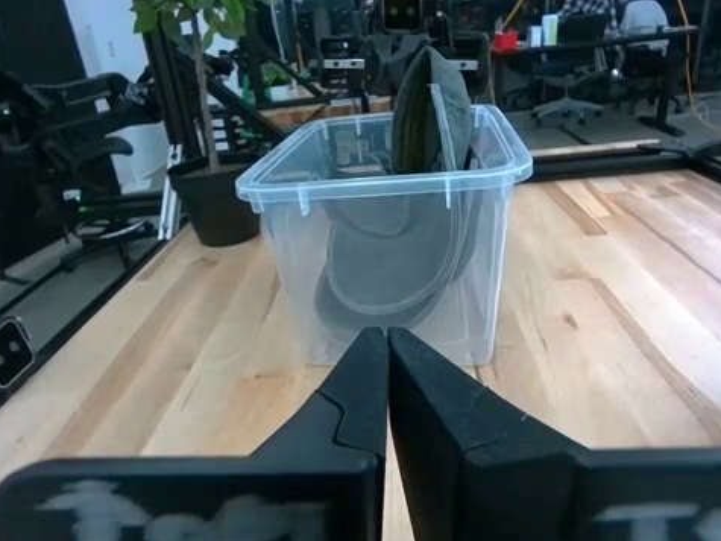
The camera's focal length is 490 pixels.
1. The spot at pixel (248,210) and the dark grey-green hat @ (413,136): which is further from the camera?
The spot at pixel (248,210).
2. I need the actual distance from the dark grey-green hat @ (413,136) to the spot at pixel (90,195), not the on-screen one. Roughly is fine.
67 cm.
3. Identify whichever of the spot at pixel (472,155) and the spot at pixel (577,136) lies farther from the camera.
The spot at pixel (577,136).
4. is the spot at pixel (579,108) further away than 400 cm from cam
Yes.
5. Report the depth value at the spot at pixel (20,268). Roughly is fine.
290 cm.
